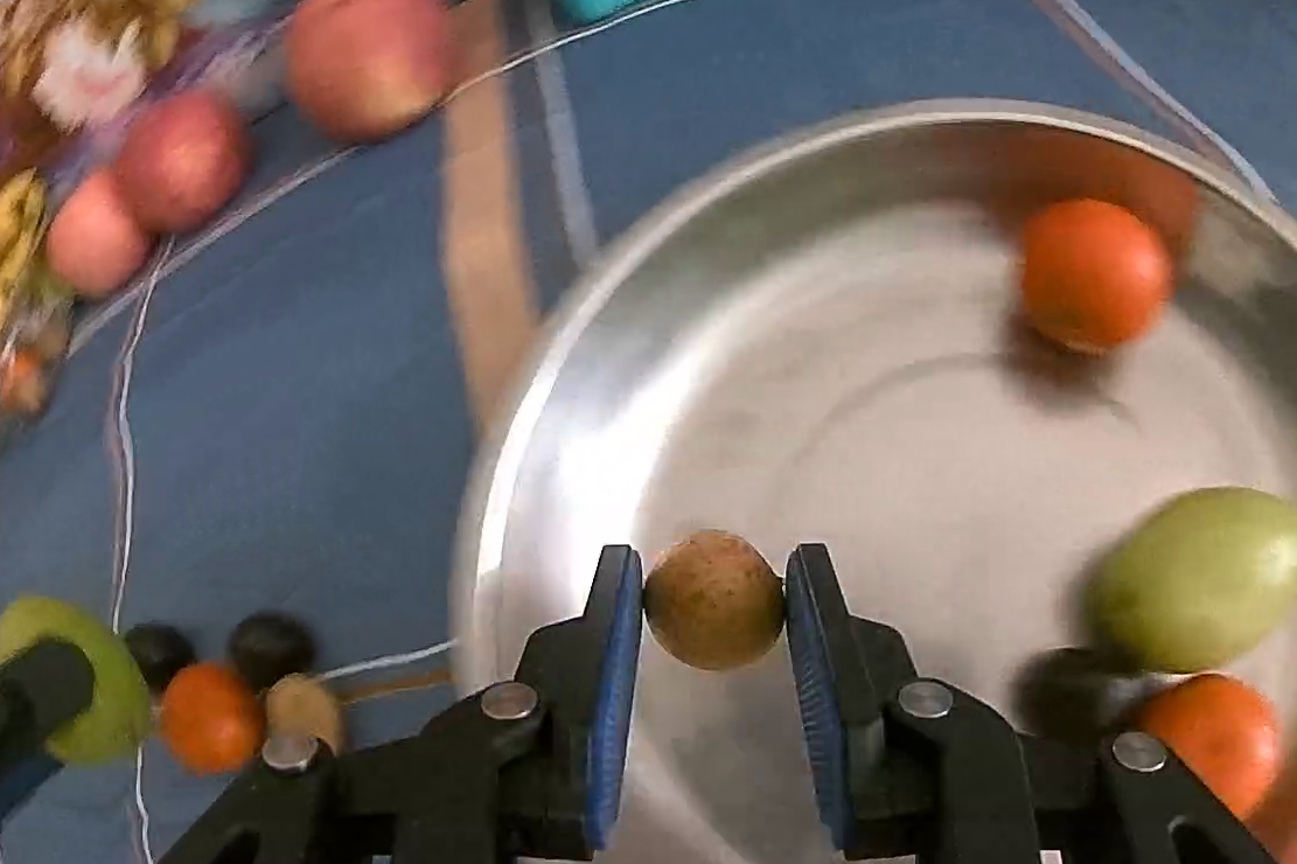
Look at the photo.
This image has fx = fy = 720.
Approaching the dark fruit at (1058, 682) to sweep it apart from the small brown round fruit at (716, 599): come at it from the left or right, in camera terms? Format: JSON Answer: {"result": "left"}
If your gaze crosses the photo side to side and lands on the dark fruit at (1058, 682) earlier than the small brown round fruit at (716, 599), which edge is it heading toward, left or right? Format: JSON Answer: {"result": "left"}
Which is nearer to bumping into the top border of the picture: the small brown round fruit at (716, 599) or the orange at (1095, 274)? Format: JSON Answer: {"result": "the orange"}
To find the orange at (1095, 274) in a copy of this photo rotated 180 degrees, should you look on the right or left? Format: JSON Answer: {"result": "left"}
